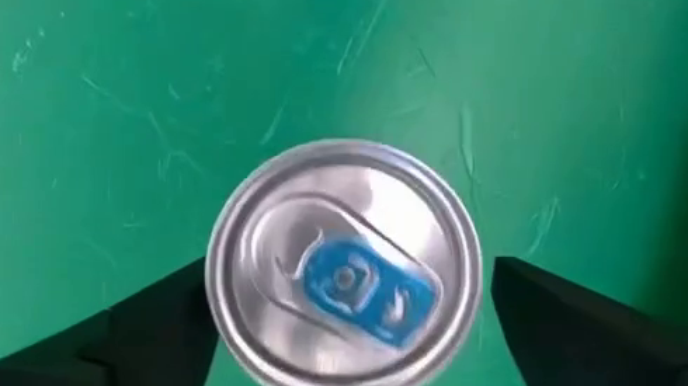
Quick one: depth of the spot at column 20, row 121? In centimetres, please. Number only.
19.8
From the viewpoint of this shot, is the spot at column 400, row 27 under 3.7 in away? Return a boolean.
false
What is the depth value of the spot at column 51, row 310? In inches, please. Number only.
8.1
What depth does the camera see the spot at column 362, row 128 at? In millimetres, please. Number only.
208
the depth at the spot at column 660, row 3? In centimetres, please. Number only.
21.3
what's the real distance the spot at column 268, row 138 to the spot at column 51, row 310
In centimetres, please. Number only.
13.3
